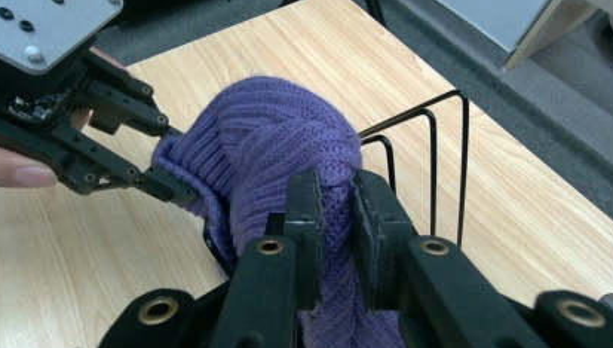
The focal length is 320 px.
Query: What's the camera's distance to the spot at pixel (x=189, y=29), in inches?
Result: about 52.8 in
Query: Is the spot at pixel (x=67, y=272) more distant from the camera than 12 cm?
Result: yes
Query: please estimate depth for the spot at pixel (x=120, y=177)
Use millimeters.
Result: about 192 mm
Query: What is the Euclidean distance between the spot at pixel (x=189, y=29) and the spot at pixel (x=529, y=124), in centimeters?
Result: about 136.8 cm
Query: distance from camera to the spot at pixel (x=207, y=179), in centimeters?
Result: about 19.8 cm
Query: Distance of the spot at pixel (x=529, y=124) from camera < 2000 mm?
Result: yes
